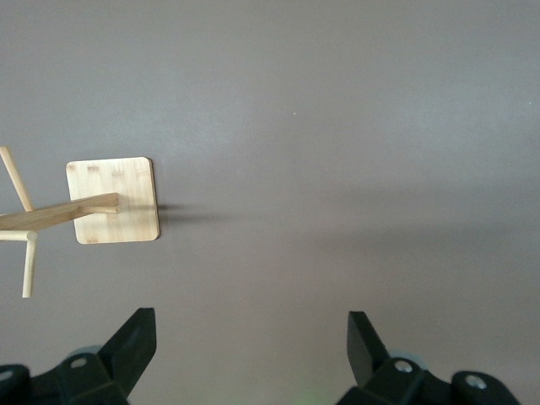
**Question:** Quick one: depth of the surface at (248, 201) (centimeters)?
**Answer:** Around 62.9 centimetres.

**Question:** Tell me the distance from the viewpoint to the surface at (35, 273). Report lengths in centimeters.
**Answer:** Around 65.3 centimetres.

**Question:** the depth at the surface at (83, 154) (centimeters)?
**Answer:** Around 61.7 centimetres.

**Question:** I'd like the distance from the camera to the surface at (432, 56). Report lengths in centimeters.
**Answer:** Around 58.7 centimetres.

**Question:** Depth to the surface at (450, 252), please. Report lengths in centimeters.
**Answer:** Around 64.2 centimetres.

